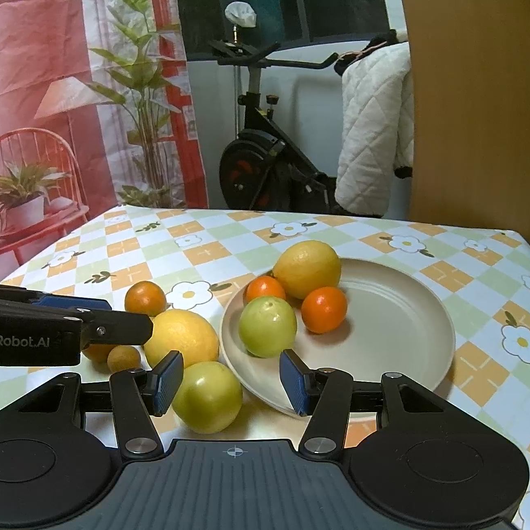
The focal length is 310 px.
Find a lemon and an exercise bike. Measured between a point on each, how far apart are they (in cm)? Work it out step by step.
Lemon: at (310, 266), depth ≈ 26.1 cm
Exercise bike: at (264, 172), depth ≈ 122.6 cm
Difference across the image ≈ 46.8 cm
Depth difference = 122.6 − 26.1 = 96.5 cm
Distance = √(difference across the image² + depth difference²) = √(46.8² + 96.5²) = 107.2 cm
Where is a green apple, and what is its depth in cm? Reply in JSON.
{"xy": [208, 400], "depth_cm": 17.3}
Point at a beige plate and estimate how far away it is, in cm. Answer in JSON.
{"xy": [398, 326], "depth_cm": 23.7}
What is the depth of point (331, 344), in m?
0.239
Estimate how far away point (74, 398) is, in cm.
7.1
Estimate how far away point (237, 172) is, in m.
1.376
